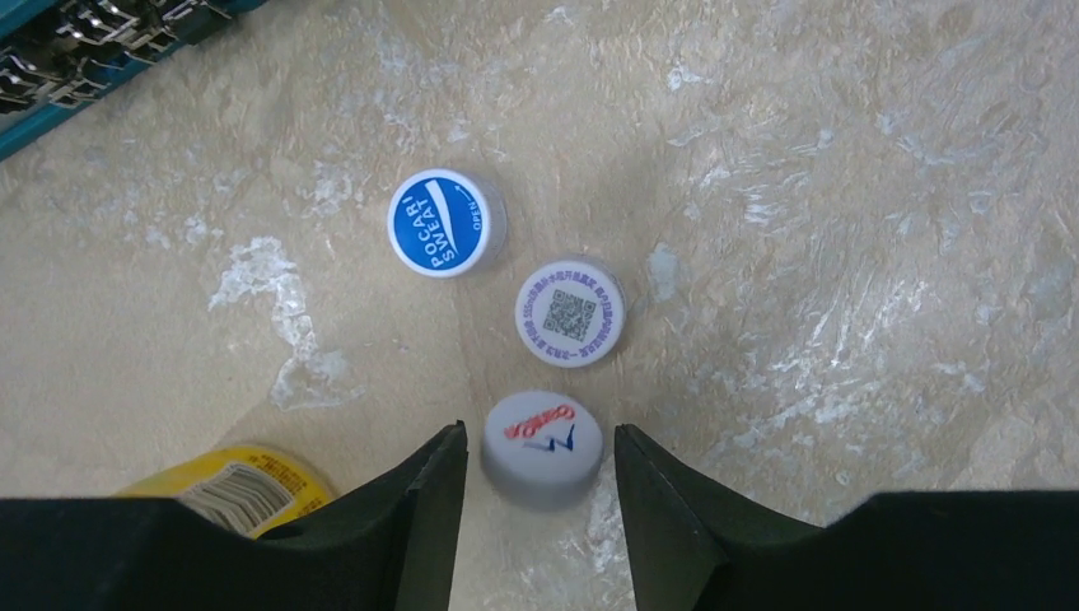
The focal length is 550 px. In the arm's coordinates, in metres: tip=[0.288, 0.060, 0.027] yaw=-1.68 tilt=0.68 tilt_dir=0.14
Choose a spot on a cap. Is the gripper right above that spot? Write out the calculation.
Cap: pixel (447, 210)
Where the gripper would land: (540, 447)
Offset right in the image ≈ -0.024 m
Offset up in the image ≈ 0.063 m
Image right, in the arm's axes = (cos(yaw), sin(yaw)) = (cos(-1.68), sin(-1.68)) = (-0.109, -0.994)
Image up, in the arm's axes = (-sin(yaw), cos(yaw)) = (0.994, -0.109)
Move = offset right × image right + offset up × image up = -0.024 × (-0.109, -0.994) + 0.063 × (0.994, -0.109) = (0.065, 0.017) m
Goal = tip + move = (0.288, 0.060) + (0.065, 0.017) = (0.353, 0.077) m
Distance to move = √(0.065² + 0.017²) = 0.067 m
Lined up (within 0.02 m)? 0.067 ≥ 0.02, so no
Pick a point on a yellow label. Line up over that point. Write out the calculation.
Yellow label: pixel (244, 484)
Where the gripper would land: (540, 447)
Offset right in the image ≈ -0.084 m
Offset up in the image ≈ -0.012 m
Image right, in the arm's axes = (cos(yaw), sin(yaw)) = (cos(-1.68), sin(-1.68)) = (-0.109, -0.994)
Image up, in the arm's axes = (-sin(yaw), cos(yaw)) = (0.994, -0.109)
Move = offset right × image right + offset up × image up = -0.084 × (-0.109, -0.994) + (-0.012) × (0.994, -0.109) = (-0.003, 0.085) m
Goal = tip + move = (0.288, 0.060) + (-0.003, 0.085) = (0.285, 0.145) m
Distance to move = √((-0.003)² + 0.085²) = 0.085 m
Lined up to begin with (within 0.02 m)? 0.085 ≥ 0.02, so no
